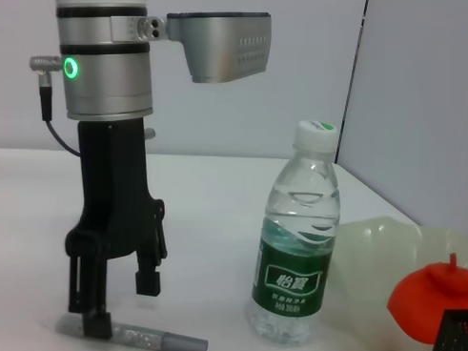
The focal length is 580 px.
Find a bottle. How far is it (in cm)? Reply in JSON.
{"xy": [293, 237], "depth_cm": 43.8}
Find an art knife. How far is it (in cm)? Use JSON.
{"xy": [134, 335], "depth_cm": 43.0}
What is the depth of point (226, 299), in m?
0.52
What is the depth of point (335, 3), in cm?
89.4
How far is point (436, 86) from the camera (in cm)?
74.5
